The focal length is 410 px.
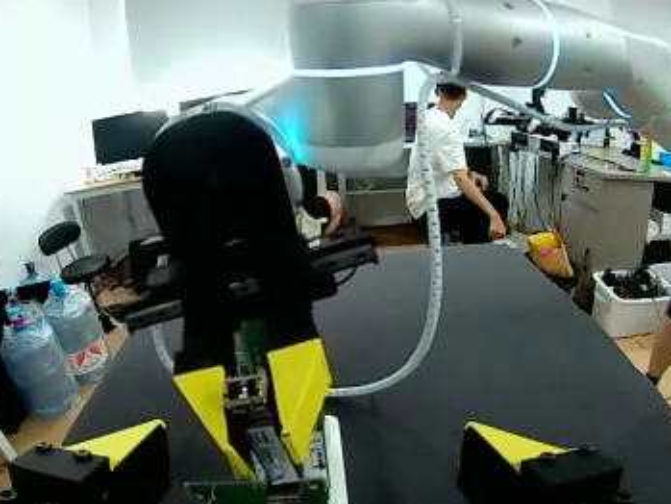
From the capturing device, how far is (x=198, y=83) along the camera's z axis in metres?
2.743

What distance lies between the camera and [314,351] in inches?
7.49

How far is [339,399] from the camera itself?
411mm

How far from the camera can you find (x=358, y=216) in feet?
8.982

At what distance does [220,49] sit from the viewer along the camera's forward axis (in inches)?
104.90

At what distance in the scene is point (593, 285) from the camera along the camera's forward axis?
5.770ft

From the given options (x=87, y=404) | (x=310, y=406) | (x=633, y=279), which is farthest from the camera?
(x=633, y=279)

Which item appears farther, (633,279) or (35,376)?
(633,279)

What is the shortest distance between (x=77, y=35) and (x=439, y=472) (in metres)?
3.485

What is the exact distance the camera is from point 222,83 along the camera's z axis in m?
2.757

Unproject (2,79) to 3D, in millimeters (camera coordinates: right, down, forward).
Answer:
(-1923, -1071, 1619)

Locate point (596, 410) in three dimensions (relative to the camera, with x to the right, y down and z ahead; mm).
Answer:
(283, 163, 343)

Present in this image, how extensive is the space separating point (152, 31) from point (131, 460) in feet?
10.991

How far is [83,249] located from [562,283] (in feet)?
9.613

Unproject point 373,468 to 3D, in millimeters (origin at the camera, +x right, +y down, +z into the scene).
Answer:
(36, 190, 320)

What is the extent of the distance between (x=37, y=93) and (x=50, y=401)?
6.432ft

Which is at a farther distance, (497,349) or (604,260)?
(604,260)

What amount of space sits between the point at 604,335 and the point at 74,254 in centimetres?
278.8

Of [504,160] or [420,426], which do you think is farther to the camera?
[504,160]

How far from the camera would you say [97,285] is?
2.618 m

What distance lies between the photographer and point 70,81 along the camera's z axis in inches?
91.88

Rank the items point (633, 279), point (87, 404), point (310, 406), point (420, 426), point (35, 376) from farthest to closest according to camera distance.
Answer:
point (633, 279) → point (35, 376) → point (87, 404) → point (420, 426) → point (310, 406)

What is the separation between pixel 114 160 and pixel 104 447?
9.923 ft
